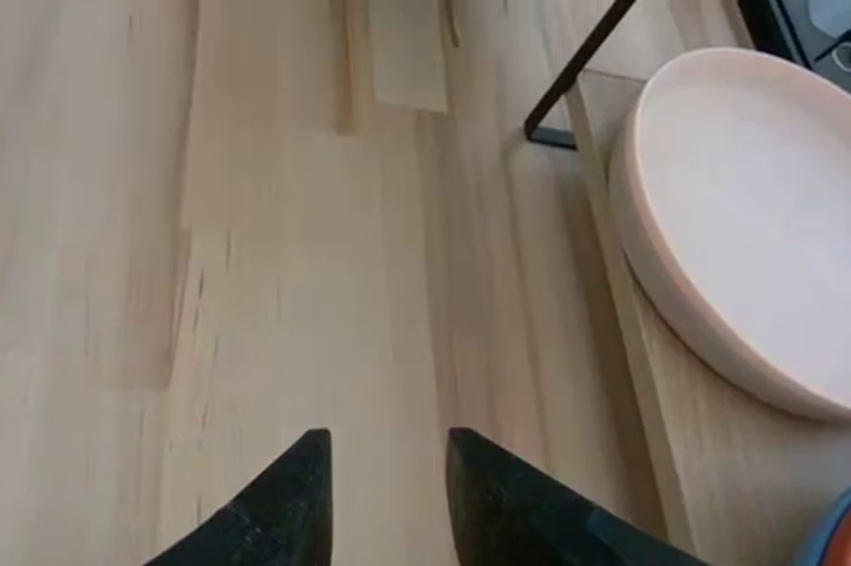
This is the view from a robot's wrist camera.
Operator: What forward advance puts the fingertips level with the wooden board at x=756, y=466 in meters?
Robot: 0.116
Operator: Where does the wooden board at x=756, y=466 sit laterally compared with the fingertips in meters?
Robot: right: 0.156
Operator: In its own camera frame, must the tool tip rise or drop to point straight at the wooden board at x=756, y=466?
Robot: down
